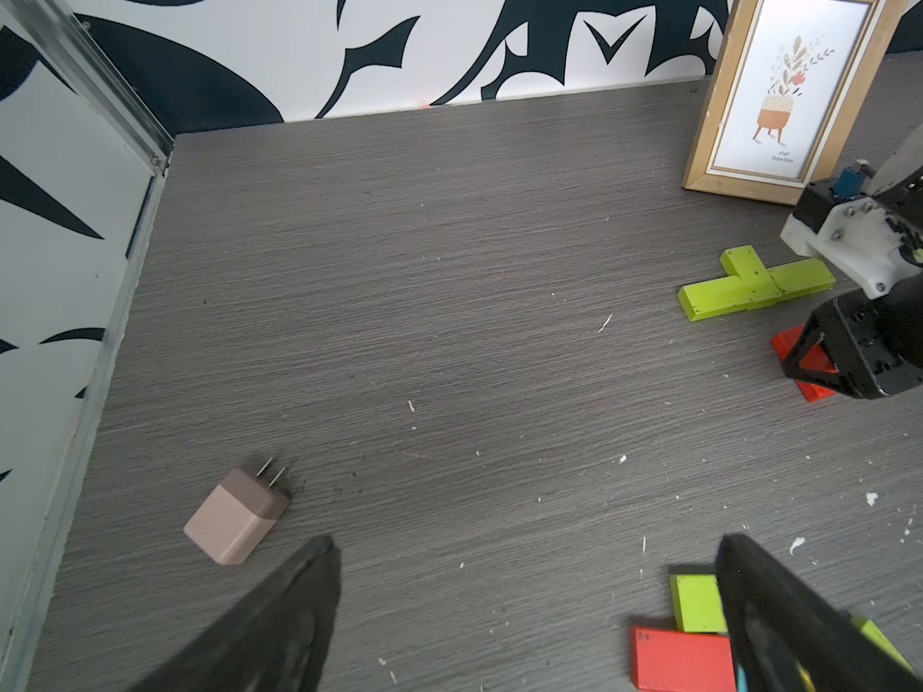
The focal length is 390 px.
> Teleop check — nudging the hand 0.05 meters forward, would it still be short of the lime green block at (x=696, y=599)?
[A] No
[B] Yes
[B] Yes
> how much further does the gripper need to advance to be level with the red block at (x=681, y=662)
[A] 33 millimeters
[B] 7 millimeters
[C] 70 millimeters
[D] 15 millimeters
[C] 70 millimeters
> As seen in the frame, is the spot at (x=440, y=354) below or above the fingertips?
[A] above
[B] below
[A] above
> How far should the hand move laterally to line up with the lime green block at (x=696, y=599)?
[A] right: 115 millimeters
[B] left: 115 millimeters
[A] right: 115 millimeters
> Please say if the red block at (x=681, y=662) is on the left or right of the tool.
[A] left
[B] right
[B] right
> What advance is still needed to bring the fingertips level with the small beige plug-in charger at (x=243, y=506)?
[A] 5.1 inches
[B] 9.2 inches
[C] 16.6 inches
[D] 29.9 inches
[A] 5.1 inches
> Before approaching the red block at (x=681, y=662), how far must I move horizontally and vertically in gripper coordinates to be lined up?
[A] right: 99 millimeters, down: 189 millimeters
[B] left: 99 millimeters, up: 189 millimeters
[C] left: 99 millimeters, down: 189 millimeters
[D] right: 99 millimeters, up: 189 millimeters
[A] right: 99 millimeters, down: 189 millimeters
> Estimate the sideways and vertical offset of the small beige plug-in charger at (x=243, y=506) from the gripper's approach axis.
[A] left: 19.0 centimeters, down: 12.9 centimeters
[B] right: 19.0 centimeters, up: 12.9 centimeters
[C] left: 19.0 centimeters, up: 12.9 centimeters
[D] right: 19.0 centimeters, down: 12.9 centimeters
[A] left: 19.0 centimeters, down: 12.9 centimeters
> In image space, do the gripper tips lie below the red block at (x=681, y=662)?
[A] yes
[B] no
[B] no
